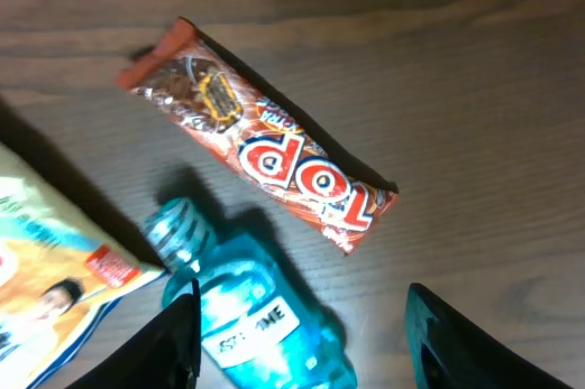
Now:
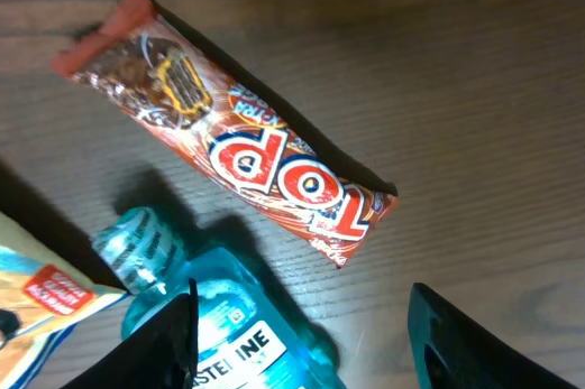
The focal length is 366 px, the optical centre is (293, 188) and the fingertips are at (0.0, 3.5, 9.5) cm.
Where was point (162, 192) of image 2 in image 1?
[196, 186]
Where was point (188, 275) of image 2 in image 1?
[216, 257]
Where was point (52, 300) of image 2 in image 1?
[107, 274]
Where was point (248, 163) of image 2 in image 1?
[271, 162]
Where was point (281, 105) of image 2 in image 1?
[299, 114]
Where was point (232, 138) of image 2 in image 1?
[258, 141]
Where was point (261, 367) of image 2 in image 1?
[278, 337]
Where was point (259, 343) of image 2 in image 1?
[277, 317]
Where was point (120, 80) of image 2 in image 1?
[170, 93]
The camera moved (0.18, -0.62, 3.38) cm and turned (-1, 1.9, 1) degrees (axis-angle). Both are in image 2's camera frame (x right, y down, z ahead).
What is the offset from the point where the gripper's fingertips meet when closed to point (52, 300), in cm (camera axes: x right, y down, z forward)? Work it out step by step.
In image 1: (107, 274)
Lens distortion: small
Corrected for the turn = (107, 274) rotated by (1, -1.9, -1) degrees = (94, 272)
Parallax in x = 94 - 52 = 42 px
Pixels from centre = 94 - 293 = -199 px
Depth = (focal length × move right - pixels from centre × move ahead) / parallax = (366 × 0.18 - (-199) × 3.38) / 42 = (65.88 - (-672.62)) / 42 = 738.5 / 42 = 17.6 cm
Right of the camera ≈ -11.7 cm
Down from the camera ≈ 5.5 cm
From the fingertips = (right, down, depth) - fingertips = (-11.7, 5.5, 17.6) - (0.0, 3.5, 9.5) = (-11.7, 2.0, 8.1) cm
If I closed now, would that point be between the fingertips? no
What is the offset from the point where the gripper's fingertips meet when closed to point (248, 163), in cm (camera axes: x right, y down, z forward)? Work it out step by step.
In image 1: (271, 162)
Lens distortion: small
Corrected for the turn = (271, 162) rotated by (1, -1.9, -1) degrees = (258, 156)
Parallax in x = 258 - 248 = 10 px
Pixels from centre = 258 - 293 = -35 px
Depth = (focal length × move right - pixels from centre × move ahead) / parallax = (366 × 0.18 - (-35) × 3.38) / 10 = (65.88 - (-118.3)) / 10 = 184.18 / 10 = 18.4 cm
Right of the camera = (x - centre x) × depth / focal length = (248 - 293) × 18.4 / 366 = -2.3 cm
Down from the camera = (y - centre y) × depth / focal length = (163 - 188) × 18.4 / 366 = -1.3 cm
From the fingertips = (right, down, depth) - fingertips = (-2.3, -1.3, 18.4) - (0.0, 3.5, 9.5) = (-2.3, -4.8, 8.9) cm
If I closed now, would that point be between the fingertips? no
